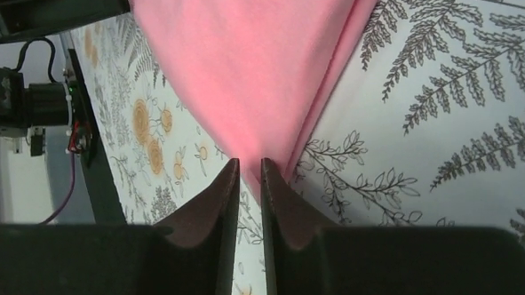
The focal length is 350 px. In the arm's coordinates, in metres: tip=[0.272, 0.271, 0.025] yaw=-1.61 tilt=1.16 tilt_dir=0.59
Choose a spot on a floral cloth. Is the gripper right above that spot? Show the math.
Floral cloth: pixel (428, 143)
Going straight down, the gripper lands at: (276, 162)
Error right in the image ≈ 0.069 m
Error up in the image ≈ 0.014 m
Image right, in the arm's axes = (cos(yaw), sin(yaw)) = (cos(-1.61), sin(-1.61)) = (-0.039, -0.999)
Image up, in the arm's axes = (-sin(yaw), cos(yaw)) = (0.999, -0.039)
Move = error right × image right + error up × image up = 0.069 × (-0.039, -0.999) + 0.014 × (0.999, -0.039) = (0.011, -0.069) m
Goal = tip + move = (0.272, 0.271) + (0.011, -0.069) = (0.283, 0.202) m
Length of the move = √(0.011² + (-0.069)²) = 0.070 m
Lined up (within 0.02 m)? 0.070 ≥ 0.02, so no
